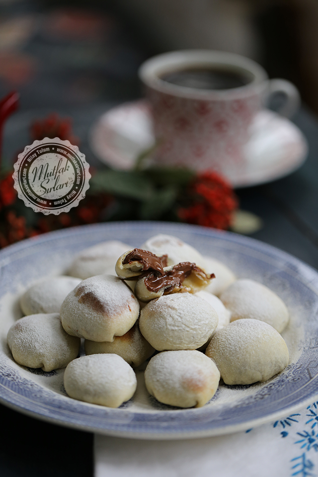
How far does the white saucer at (260, 150) extend at its longest, in centimetres? Roughly is fine. Digits only. 15
Grasp planning: width of the round white cookie at (248, 352), in centimetres? Roughly is fine. Digits only. 4
What width must the gripper clear to close on the white coffee cup at (207, 109), in centimetres? Roughly is fine. Digits only. 8
Find the depth of the white coffee cup at (207, 109). (in centimetres) Roughly is fine. Digits only. 48
